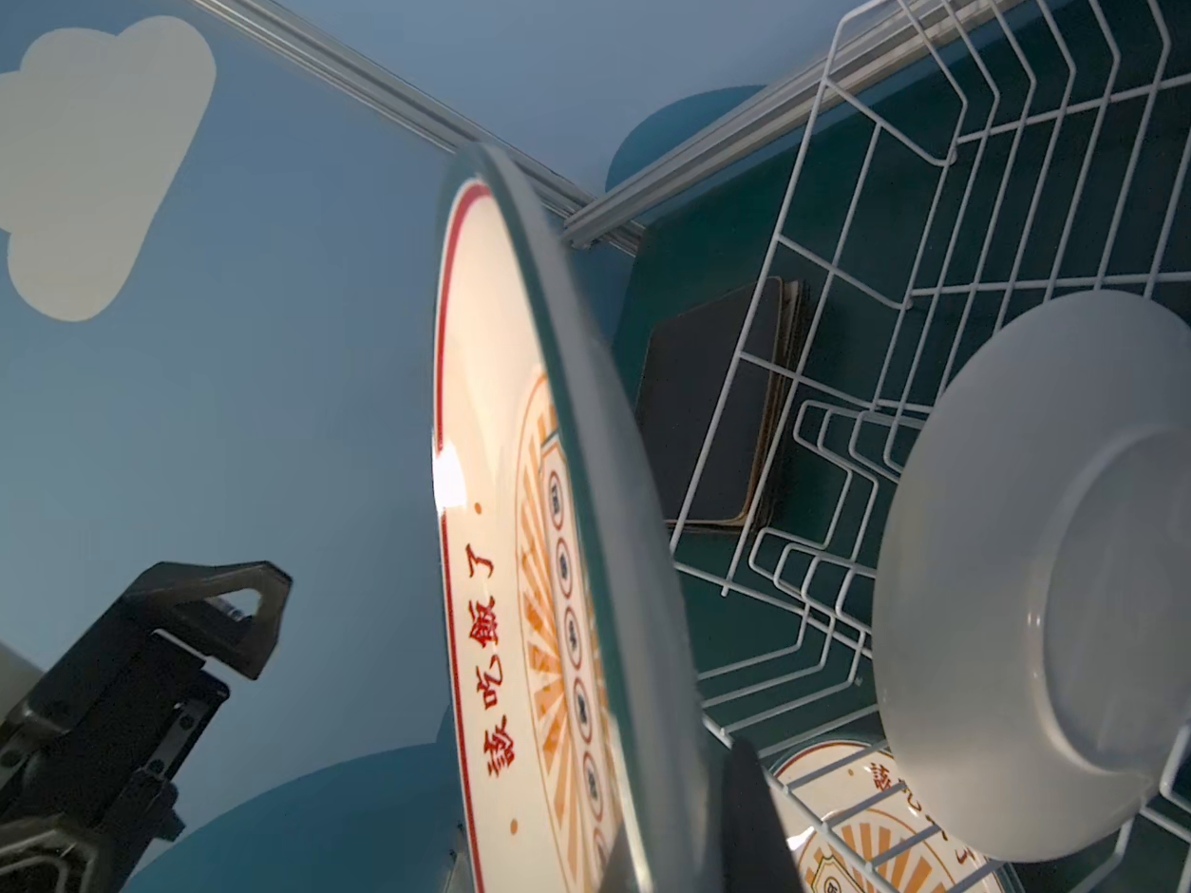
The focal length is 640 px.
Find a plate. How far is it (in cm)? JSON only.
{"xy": [1060, 586], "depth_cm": 19.1}
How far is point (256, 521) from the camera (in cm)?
70.3
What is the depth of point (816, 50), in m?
0.560
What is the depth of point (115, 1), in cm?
64.4
